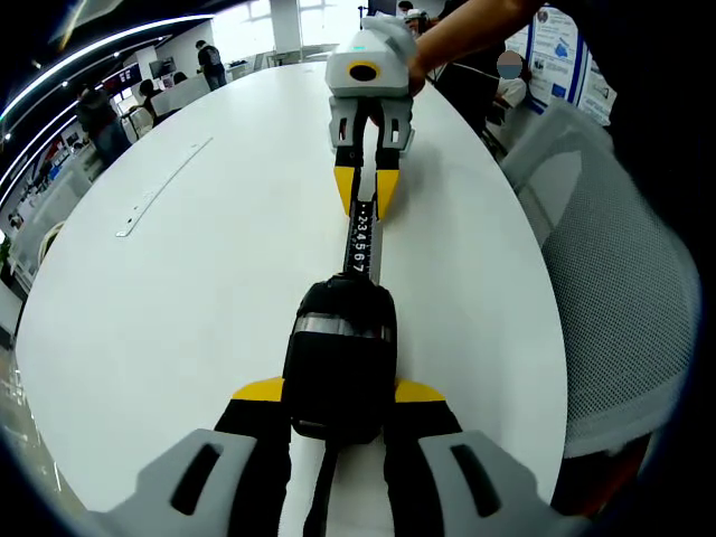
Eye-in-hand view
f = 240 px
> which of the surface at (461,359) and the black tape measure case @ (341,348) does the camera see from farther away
surface at (461,359)
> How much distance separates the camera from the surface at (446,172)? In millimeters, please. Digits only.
291
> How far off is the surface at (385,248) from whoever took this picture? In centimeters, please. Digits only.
21.7
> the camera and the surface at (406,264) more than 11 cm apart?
yes
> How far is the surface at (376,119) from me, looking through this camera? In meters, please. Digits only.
0.219
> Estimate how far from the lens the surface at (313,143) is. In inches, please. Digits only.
13.3
